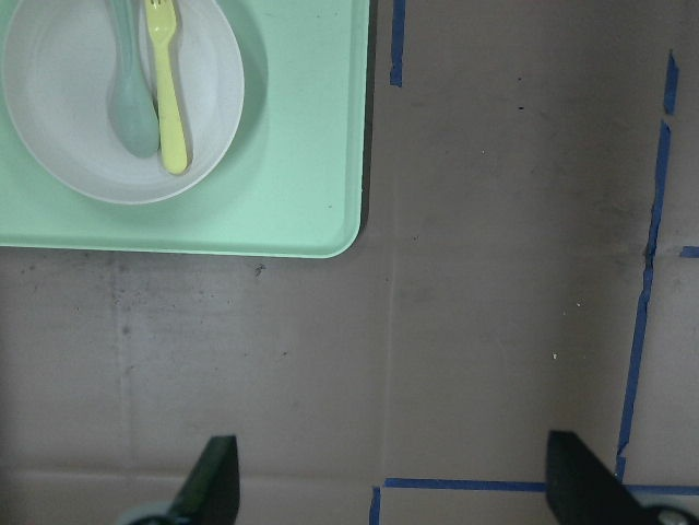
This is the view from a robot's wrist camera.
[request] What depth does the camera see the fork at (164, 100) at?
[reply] Roughly 42.4 cm.
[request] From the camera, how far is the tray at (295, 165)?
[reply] Roughly 44.4 cm.
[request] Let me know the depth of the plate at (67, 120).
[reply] Roughly 43.6 cm.
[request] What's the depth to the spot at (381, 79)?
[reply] Roughly 43.2 cm.
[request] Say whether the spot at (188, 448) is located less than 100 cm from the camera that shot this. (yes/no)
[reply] Yes.
